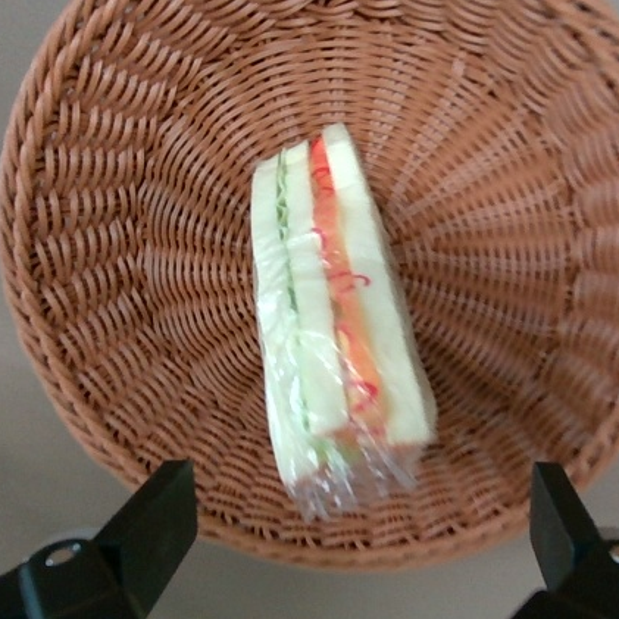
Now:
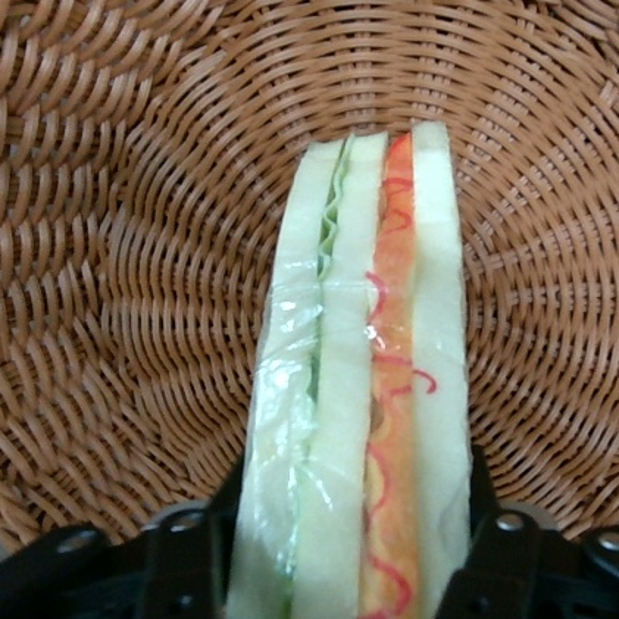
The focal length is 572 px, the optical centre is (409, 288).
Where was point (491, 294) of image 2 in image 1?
[416, 234]
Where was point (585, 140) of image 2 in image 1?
[452, 104]
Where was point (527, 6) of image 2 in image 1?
[382, 22]
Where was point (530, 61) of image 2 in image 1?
[395, 60]
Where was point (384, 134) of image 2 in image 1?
[305, 142]
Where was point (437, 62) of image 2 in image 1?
[331, 80]
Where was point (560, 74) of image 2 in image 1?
[420, 62]
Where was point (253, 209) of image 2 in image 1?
[235, 219]
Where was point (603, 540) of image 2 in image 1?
on the gripper
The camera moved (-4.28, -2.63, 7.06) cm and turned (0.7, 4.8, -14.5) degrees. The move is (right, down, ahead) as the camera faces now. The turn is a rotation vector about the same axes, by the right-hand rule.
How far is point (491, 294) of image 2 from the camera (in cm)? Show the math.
Match in image 1: (416, 234)
Lens distortion: small
Corrected for the turn = (416, 234) rotated by (-0.7, -4.8, 14.5) degrees = (381, 238)
Parallax in x = 381 - 491 = -110 px
Pixels from centre = 381 - 409 = -28 px
Depth = (focal length * move right - pixels from centre * move ahead) / parallax = (572 * (-4.28) - (-28) * 7.06) / (-110) = (-2448.16 - (-197.68)) / (-110) = -2250.48 / (-110) = 20.5 cm
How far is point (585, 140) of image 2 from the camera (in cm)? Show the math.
Match in image 1: (452, 104)
Lens distortion: small
Corrected for the turn = (452, 104) rotated by (-0.7, -4.8, 14.5) degrees = (448, 123)
Parallax in x = 448 - 585 = -137 px
Pixels from centre = 448 - 409 = 39 px
Depth = (focal length * move right - pixels from centre * move ahead) / parallax = (572 * (-4.28) - 39 * 7.06) / (-137) = (-2448.16 - 275.34) / (-137) = -2723.5 / (-137) = 19.9 cm
